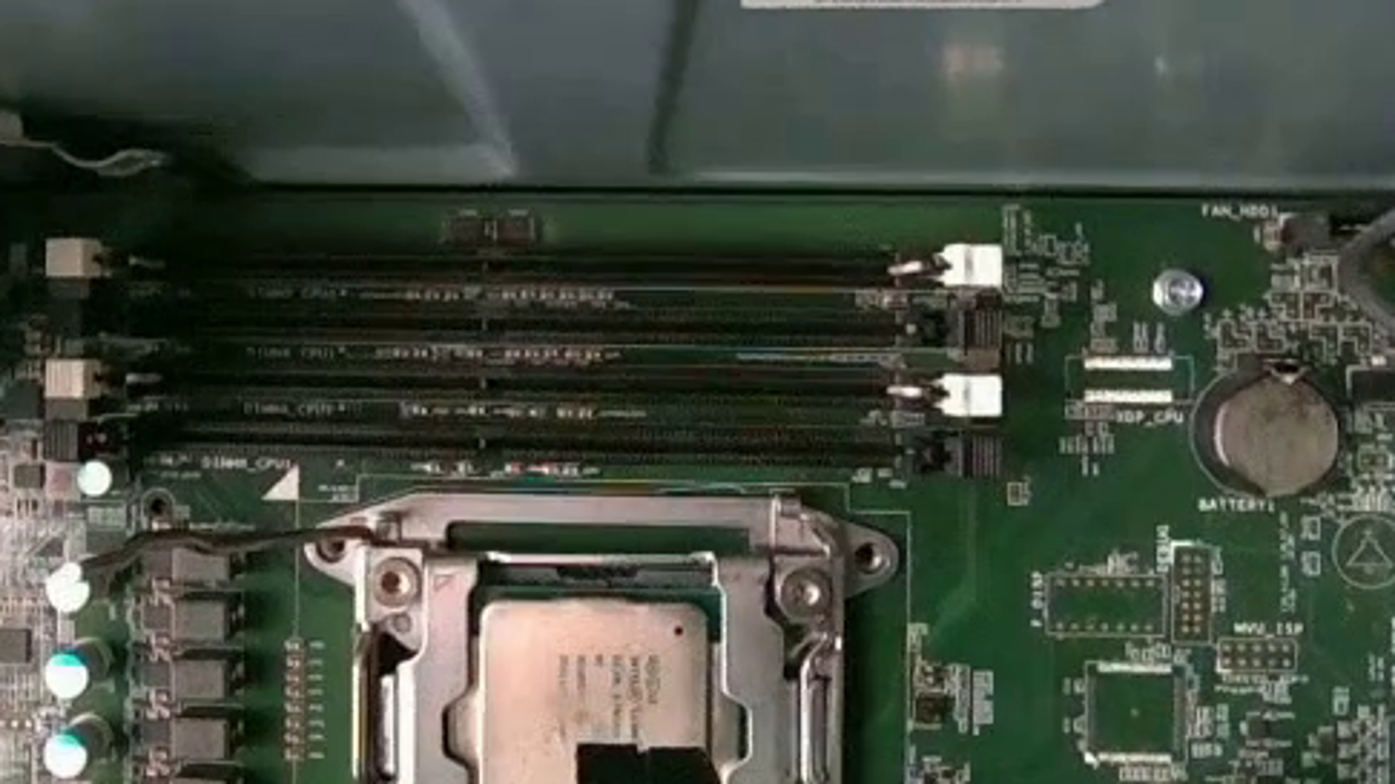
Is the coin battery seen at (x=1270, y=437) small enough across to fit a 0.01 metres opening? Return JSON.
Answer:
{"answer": false}
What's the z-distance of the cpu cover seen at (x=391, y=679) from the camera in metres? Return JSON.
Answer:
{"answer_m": 0.194}
